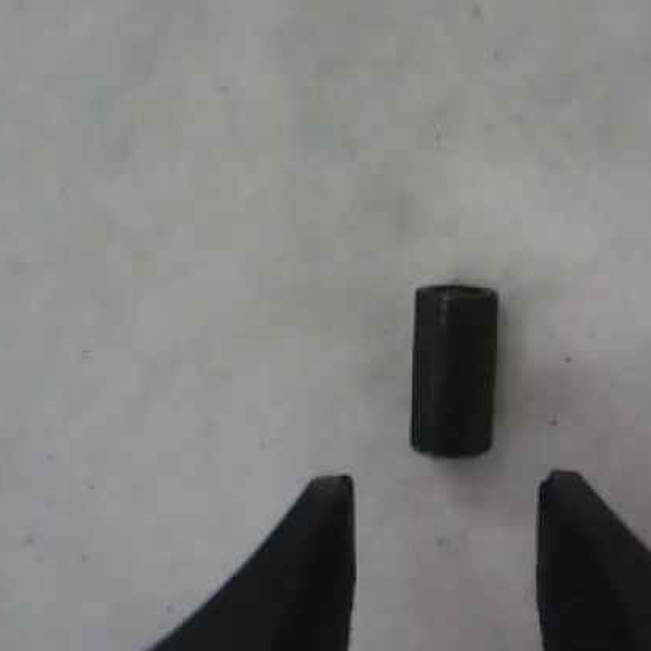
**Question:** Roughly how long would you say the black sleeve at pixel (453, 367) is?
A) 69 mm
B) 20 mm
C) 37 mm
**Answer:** C)

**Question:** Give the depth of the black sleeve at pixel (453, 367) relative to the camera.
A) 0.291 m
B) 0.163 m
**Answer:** B)

